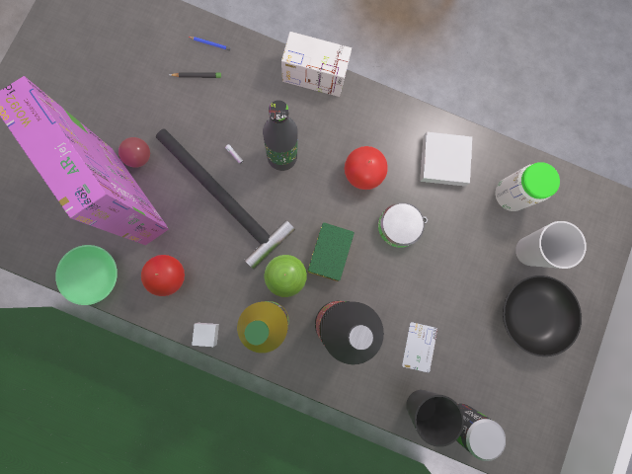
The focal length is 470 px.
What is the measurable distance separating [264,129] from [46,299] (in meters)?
1.179

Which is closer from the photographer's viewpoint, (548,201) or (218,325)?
(218,325)

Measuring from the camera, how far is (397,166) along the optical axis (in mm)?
937

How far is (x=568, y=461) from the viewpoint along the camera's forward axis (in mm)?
866

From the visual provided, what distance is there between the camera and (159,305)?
879mm

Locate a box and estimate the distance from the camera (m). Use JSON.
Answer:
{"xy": [445, 159], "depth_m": 0.916}

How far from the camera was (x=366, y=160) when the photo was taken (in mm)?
856

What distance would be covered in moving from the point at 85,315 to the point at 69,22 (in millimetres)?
959

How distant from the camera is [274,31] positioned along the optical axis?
171.1 cm

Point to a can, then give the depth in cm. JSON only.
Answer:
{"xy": [481, 434], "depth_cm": 75.8}

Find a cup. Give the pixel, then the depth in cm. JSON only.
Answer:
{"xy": [435, 417], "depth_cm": 85.9}

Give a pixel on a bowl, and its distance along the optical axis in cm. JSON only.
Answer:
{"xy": [542, 316], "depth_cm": 90.7}

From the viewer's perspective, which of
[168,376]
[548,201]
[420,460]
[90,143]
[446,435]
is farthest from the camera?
[420,460]

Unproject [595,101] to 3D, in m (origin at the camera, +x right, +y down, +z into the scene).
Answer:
(1.045, -0.507, 1.736)

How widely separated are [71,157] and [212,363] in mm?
1082

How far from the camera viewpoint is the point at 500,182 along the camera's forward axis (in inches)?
36.61

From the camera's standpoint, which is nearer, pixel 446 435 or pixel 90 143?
pixel 90 143

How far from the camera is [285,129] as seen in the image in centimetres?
75.0

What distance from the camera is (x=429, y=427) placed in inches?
33.03

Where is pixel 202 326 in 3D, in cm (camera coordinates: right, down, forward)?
(-20.4, 16.1, 84.0)

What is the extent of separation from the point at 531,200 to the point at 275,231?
0.473 m
